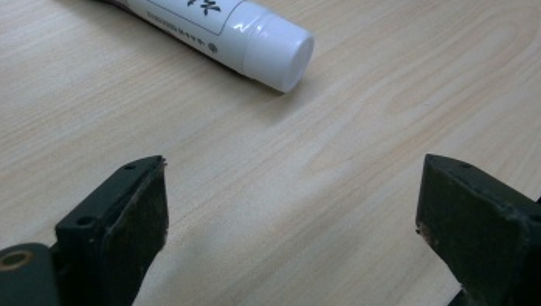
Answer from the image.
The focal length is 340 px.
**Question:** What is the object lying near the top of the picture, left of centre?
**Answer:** It is a white tube with a white cap and dark printed characters.

**Question:** How far away does the spot at pixel x=408, y=103 sit from the point where this was shot? Reply in plain English.
**Answer:** The camera is separated from the spot at pixel x=408, y=103 by 15.6 centimetres.

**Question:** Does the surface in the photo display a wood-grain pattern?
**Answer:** Yes, it does.

**Question:** How much distance separates the camera from the tube located at x=279, y=50? Reply in plain English.
**Answer:** From the lens, the tube located at x=279, y=50 is about 13.1 centimetres away.

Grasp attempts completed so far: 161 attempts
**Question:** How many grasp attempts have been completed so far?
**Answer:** 161 attempts

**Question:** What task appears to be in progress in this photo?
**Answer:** The open gripper appears to be positioned to pick up or having just released the white tube.

